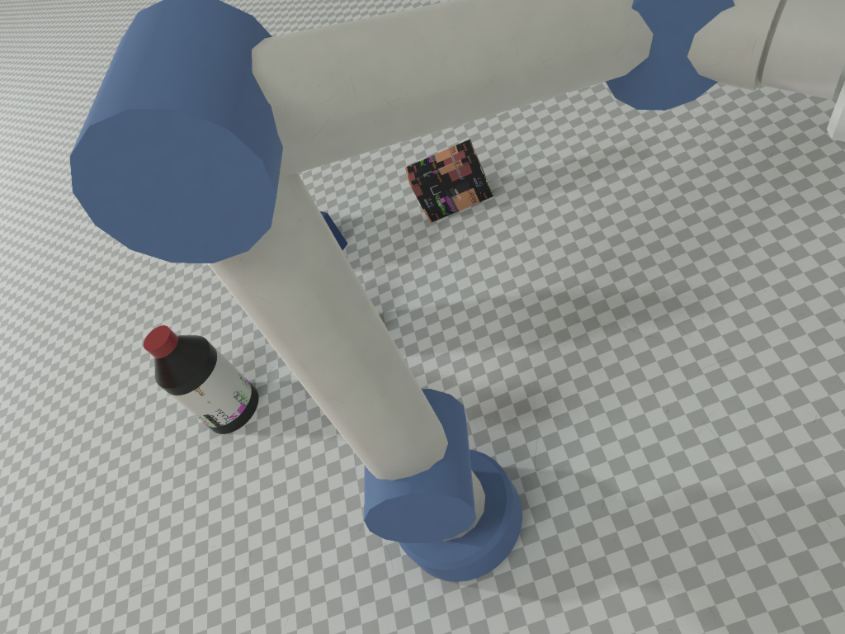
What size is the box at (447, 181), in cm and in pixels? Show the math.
Actual size ~ 7.9 cm
Edges: (416, 195), (481, 167)
Apparent size = sqrt((481 - 416)**2 + (195 - 167)**2) = 71 px
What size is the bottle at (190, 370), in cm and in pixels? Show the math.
Actual size ~ 13.9 cm
Edges: (151, 331), (244, 424)
Apparent size = sqrt((244 - 151)**2 + (424 - 331)**2) = 132 px
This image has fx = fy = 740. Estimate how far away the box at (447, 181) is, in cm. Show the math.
Distance from the camera = focal length * actual size / apparent size = 740 * 7.9 / 71 = 82.3 cm
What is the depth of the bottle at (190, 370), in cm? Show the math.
Distance from the camera = focal length * actual size / apparent size = 740 * 13.9 / 132 = 77.9 cm
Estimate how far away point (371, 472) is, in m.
0.511
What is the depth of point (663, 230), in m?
0.726
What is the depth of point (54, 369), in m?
0.974
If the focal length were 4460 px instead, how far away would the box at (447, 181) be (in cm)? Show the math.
Distance from the camera = focal length * actual size / apparent size = 4460 * 7.9 / 71 = 496.3 cm
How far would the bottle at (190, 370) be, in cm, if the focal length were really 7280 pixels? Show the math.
Distance from the camera = focal length * actual size / apparent size = 7280 * 13.9 / 132 = 766.6 cm
